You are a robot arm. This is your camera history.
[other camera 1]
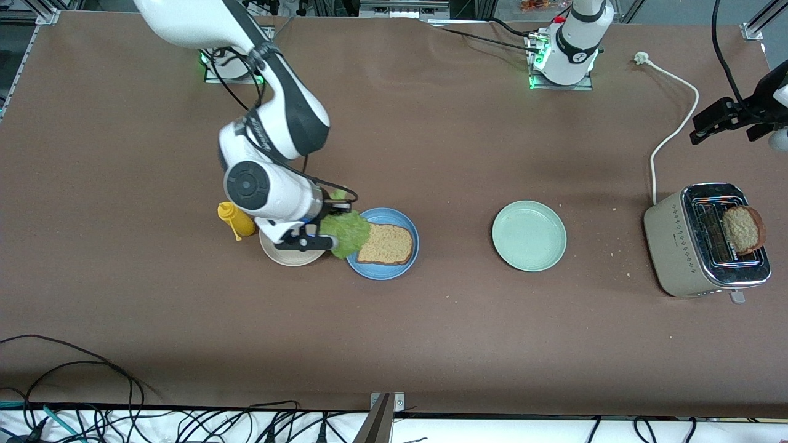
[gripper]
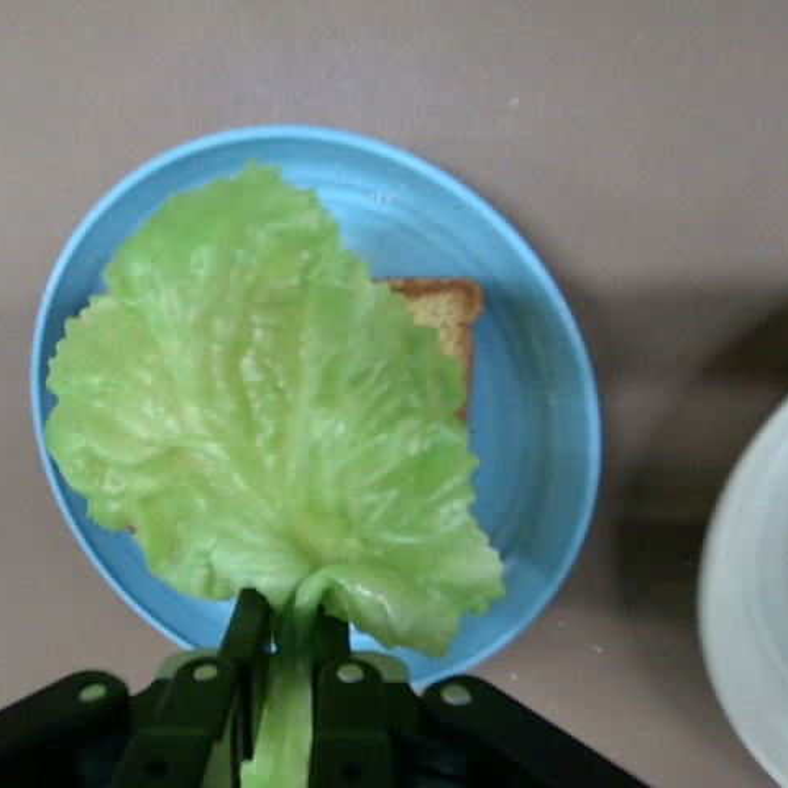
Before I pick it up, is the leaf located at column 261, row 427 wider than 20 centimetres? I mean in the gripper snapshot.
No
